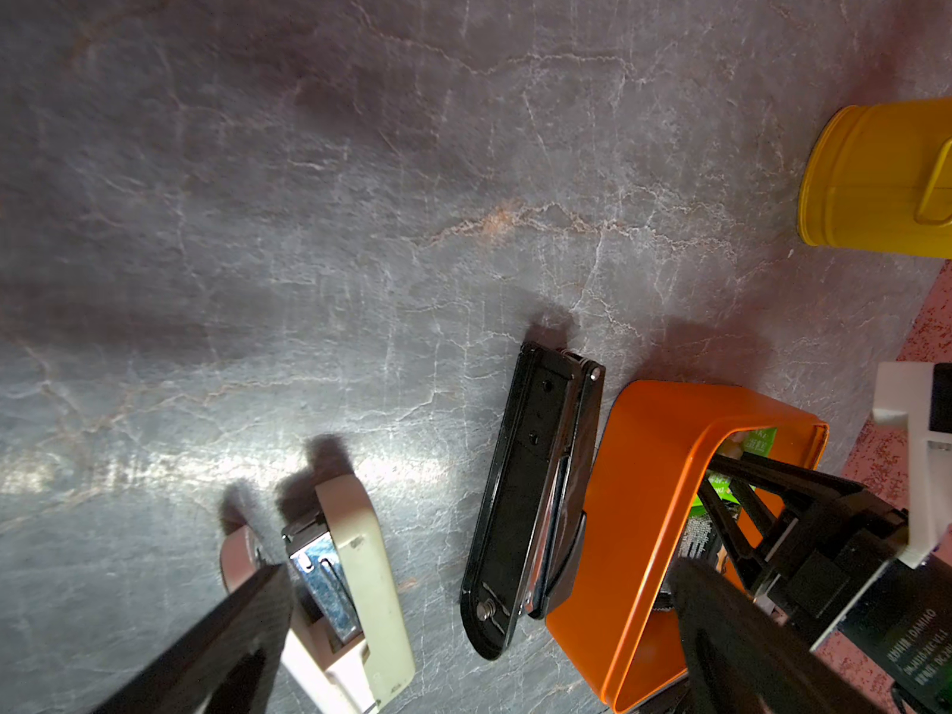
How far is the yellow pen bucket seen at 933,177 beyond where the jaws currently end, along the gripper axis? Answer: 183 millimetres
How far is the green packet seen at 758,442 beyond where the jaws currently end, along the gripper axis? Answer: 178 millimetres
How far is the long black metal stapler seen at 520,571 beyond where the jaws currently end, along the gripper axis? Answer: 67 millimetres
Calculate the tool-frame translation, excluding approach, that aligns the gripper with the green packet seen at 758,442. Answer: right 207 millimetres, down 103 millimetres
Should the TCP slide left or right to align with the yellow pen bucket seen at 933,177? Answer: right
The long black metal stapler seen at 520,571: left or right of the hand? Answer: right
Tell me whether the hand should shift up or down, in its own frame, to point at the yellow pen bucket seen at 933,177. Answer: up
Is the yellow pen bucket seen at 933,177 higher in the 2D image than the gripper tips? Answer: yes
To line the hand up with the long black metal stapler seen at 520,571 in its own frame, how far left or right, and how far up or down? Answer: right 19 millimetres, down 89 millimetres
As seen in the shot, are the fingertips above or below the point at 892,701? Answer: above
